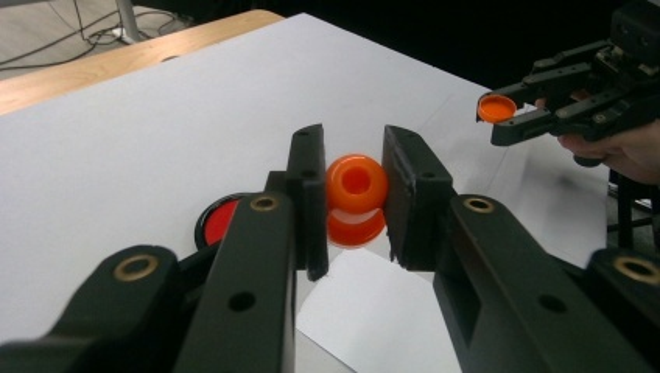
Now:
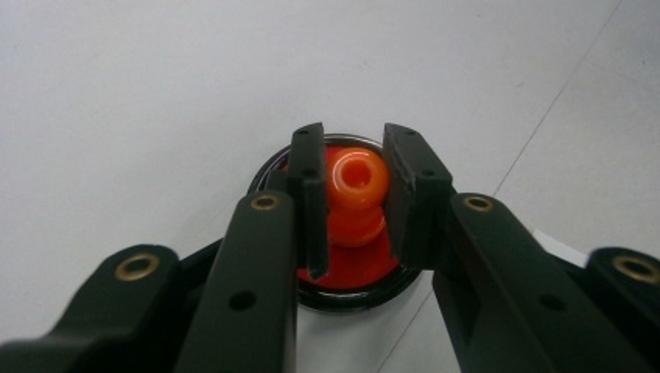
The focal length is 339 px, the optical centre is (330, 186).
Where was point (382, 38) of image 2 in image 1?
[282, 146]
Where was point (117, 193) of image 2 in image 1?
[122, 223]
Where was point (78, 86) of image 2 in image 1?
[100, 166]
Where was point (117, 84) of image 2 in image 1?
[124, 166]
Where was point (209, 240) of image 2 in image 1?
[174, 246]
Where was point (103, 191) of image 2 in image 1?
[114, 222]
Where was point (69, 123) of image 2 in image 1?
[94, 186]
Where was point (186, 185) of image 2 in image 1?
[163, 219]
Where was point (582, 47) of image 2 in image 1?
hidden
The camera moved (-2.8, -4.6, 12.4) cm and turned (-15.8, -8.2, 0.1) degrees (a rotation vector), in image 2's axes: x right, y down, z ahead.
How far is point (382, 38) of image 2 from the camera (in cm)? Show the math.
Same point in image 1: (282, 146)
Lens distortion: small
Without the rotation = (282, 146) rotated by (15.8, 8.2, -0.1) degrees = (329, 46)
Shift in x = 329 - 382 = -53 px
Pixels from centre = 329 - 330 = -1 px
Depth = (focal length × move right - pixels from centre × move ahead) / shift = (339 × (-2.8) - (-1) × 12.4) / (-53) = (-949.2 - (-12.4)) / (-53) = -936.8 / (-53) = 17.7 cm
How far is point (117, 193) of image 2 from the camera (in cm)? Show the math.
Same point in image 1: (122, 223)
Lens distortion: small
Without the rotation = (122, 223) rotated by (15.8, 8.2, -0.1) degrees = (183, 130)
Shift in x = 183 - 117 = 66 px
Pixels from centre = 183 - 330 = -147 px
Depth = (focal length × move right - pixels from centre × move ahead) / shift = (339 × (-2.8) - (-147) × 12.4) / 66 = (-949.2 - (-1822.8)) / 66 = 873.6 / 66 = 13.2 cm
